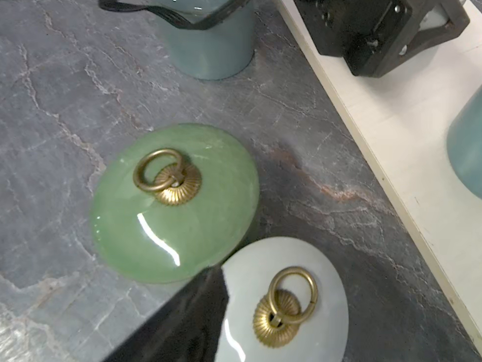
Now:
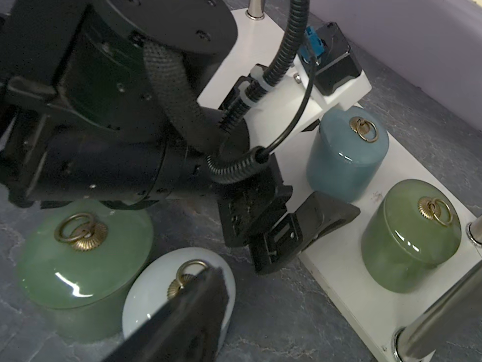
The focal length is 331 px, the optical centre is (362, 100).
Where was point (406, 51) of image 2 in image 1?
out of view
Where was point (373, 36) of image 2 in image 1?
out of view
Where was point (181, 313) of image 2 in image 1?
on the gripper
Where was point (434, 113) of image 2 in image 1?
out of view
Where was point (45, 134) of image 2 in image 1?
moved
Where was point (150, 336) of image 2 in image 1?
on the gripper
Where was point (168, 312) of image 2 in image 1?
on the gripper
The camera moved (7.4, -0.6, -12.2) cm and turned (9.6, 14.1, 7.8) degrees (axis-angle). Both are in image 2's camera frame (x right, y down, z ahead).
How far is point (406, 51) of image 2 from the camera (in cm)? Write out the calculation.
Match in image 1: out of view, so can't triangulate
Depth ≈ 68.9 cm
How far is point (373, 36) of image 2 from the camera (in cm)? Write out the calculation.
Match in image 1: out of view, so can't triangulate
Depth ≈ 71.1 cm
